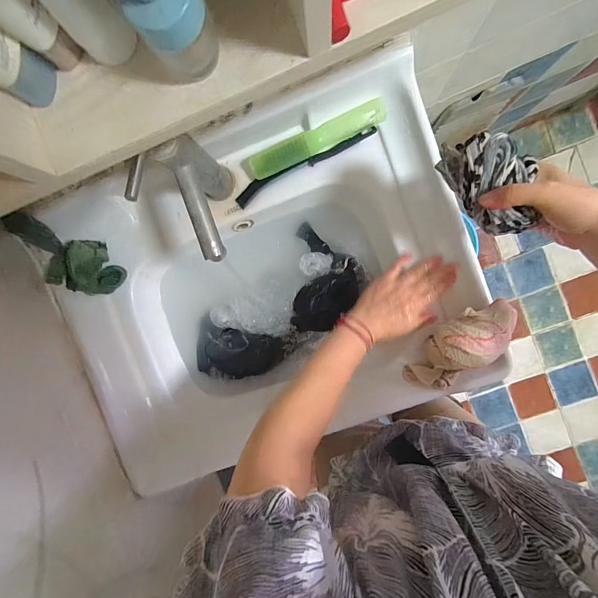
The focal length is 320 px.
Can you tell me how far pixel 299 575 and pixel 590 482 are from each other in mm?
1623

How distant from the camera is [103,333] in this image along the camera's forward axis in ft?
1.693

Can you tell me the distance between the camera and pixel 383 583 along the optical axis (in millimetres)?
214

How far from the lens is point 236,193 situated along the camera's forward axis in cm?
49.3

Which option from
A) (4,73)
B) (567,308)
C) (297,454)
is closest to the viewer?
(4,73)

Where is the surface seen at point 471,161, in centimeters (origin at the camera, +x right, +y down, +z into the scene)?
(16.5, -13.2, 30.3)

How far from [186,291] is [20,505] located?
1.139ft

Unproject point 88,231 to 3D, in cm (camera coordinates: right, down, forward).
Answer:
(-32.9, -10.6, 50.2)

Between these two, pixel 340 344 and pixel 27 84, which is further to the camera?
pixel 340 344

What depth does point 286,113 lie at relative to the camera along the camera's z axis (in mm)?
447

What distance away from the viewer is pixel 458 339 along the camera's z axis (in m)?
0.403

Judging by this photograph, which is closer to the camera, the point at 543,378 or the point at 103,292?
the point at 103,292

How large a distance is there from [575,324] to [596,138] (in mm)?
664

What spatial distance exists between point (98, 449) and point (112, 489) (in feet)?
0.201

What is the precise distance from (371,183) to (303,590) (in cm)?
45.9

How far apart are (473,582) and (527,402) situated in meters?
1.293

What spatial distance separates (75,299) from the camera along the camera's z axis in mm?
499

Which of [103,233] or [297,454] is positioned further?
[103,233]

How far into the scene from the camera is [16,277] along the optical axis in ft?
1.508

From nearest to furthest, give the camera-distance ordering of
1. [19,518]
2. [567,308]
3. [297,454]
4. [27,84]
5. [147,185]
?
[27,84] < [297,454] < [19,518] < [147,185] < [567,308]

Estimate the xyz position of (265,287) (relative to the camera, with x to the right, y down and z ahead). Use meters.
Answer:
(-0.057, -0.021, 0.555)

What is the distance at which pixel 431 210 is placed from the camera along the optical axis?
448 mm

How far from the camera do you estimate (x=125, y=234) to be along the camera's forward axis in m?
0.512
